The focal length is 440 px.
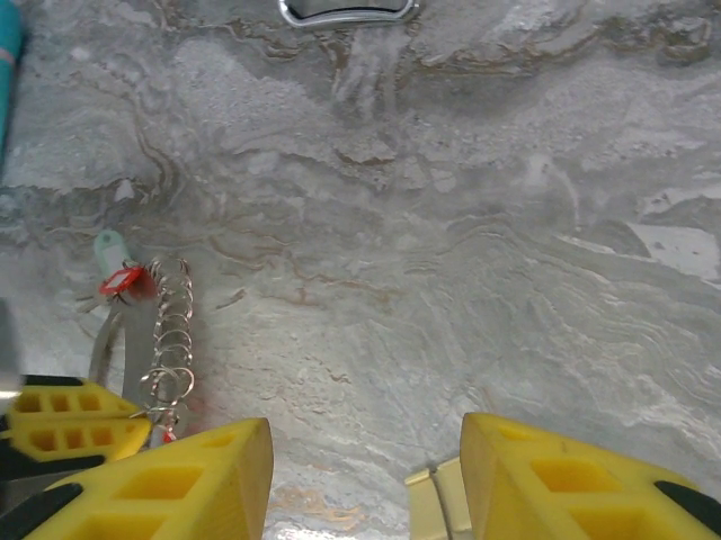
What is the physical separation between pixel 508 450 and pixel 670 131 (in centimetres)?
18.9

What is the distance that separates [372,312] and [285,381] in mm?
65

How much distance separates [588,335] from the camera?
0.191 metres

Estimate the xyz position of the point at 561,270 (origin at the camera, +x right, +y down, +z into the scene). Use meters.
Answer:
(0.091, 0.000, 0.201)

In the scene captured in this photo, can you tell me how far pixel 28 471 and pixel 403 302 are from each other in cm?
17.2

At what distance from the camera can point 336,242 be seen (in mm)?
254

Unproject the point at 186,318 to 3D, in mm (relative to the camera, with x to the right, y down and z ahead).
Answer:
(-116, 32, 290)

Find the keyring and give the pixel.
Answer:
(172, 339)

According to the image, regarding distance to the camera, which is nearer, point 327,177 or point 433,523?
point 433,523

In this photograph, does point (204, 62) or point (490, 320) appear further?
point (204, 62)

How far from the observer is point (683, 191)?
187 mm

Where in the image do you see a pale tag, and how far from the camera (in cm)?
[108, 241], 34.0 cm

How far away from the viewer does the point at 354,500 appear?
8.61 inches

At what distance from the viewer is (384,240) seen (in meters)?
0.241

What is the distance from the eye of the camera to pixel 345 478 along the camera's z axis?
0.732ft

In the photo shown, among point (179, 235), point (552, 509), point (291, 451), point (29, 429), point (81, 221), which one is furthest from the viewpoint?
point (81, 221)

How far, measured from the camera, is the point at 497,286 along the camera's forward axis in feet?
0.693

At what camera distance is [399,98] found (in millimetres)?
256

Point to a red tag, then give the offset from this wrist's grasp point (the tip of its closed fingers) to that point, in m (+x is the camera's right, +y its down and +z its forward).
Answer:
(118,282), offset (-0.177, -0.026, 0.223)

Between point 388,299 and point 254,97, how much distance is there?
0.178 meters
